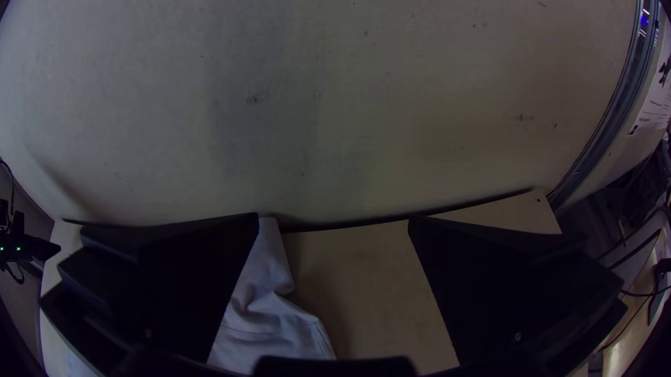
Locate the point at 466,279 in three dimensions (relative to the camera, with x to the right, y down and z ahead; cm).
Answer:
(4.2, 3.8, 6.1)

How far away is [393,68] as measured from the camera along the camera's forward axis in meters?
0.157

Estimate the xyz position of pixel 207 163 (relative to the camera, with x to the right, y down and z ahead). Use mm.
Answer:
(-127, 4, 218)

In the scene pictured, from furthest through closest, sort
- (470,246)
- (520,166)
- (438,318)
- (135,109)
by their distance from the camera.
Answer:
1. (520,166)
2. (438,318)
3. (135,109)
4. (470,246)

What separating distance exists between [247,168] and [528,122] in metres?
0.302

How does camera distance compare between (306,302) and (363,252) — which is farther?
(363,252)

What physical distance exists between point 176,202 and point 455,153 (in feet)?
1.134

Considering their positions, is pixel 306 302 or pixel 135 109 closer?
pixel 135 109

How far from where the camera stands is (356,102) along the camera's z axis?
177 millimetres

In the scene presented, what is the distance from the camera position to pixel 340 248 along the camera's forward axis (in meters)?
0.271

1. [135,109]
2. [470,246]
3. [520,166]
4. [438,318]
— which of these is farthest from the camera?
[520,166]

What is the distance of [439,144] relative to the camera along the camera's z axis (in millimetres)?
215

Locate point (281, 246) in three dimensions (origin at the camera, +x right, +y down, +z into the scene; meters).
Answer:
(-0.064, 0.106, 0.274)

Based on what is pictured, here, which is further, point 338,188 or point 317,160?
point 338,188

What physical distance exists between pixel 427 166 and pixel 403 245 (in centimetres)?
10.0

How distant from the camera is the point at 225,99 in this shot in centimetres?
16.7

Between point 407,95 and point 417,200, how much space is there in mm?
155

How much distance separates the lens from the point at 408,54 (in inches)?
5.85

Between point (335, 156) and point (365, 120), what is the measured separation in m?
0.047

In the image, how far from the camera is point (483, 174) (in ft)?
0.836

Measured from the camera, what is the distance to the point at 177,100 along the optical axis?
162 millimetres

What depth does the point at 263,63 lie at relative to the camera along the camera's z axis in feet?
0.489

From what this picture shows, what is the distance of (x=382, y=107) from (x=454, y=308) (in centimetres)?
15.0
